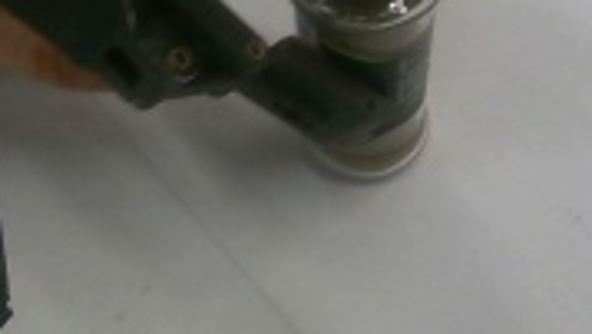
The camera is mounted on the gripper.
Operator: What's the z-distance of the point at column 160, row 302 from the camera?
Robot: 21.5 centimeters
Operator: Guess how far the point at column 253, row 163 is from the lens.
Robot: 23.8 centimeters
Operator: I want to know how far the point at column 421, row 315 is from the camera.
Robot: 20.8 centimeters
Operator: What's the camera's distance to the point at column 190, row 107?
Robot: 25.1 centimeters
